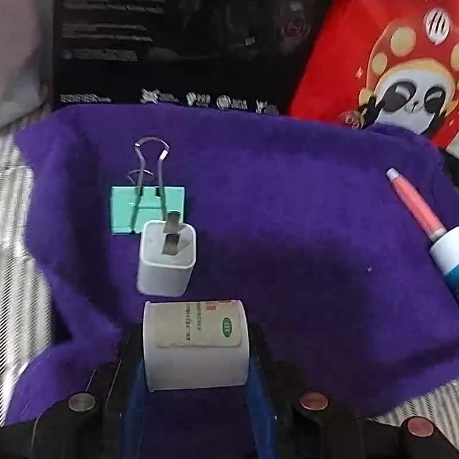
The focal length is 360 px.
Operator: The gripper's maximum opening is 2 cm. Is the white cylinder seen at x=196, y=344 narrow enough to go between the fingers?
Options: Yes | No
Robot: No
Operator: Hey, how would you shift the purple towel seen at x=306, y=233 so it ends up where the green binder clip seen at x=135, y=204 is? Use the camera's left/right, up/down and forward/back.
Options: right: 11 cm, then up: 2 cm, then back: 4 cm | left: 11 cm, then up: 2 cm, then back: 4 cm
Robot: left: 11 cm, then up: 2 cm, then back: 4 cm
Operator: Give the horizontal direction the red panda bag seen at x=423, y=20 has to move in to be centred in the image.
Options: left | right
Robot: left
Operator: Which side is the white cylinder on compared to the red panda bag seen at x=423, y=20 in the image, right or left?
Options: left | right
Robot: left
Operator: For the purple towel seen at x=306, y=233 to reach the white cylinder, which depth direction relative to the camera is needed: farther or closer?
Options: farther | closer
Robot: closer
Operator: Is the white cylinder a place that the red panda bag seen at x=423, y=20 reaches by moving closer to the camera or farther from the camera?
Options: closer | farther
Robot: closer
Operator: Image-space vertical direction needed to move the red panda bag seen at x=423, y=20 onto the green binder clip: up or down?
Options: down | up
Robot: down
